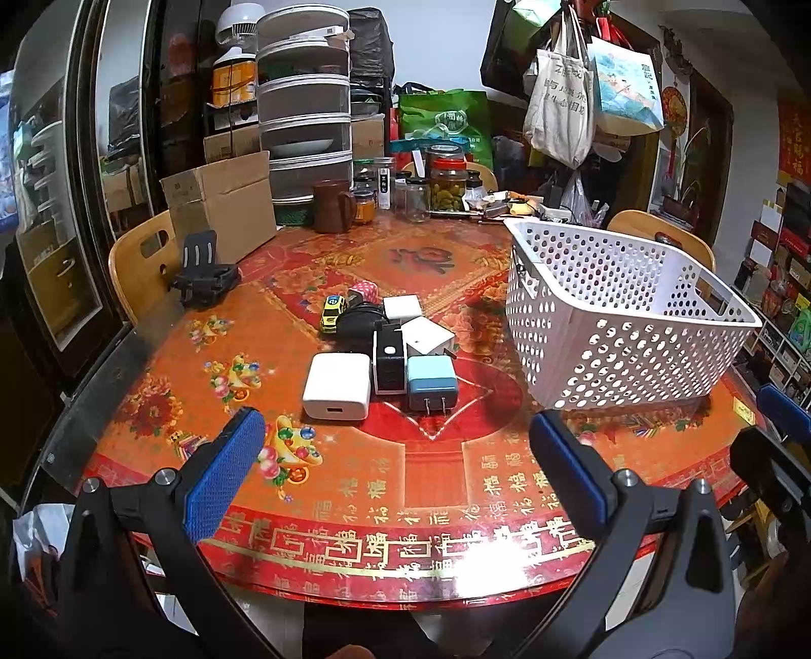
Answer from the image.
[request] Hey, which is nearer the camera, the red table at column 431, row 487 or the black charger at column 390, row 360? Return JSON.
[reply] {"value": "red table"}
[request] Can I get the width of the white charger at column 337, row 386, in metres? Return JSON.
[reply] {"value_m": 0.06}
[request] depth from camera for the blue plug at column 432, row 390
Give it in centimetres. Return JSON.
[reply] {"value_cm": 27}
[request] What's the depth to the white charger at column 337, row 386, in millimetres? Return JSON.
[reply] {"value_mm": 267}
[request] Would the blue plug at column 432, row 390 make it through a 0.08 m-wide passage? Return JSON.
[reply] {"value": true}
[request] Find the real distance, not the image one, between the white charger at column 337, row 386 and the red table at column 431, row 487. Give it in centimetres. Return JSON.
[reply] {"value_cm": 12}
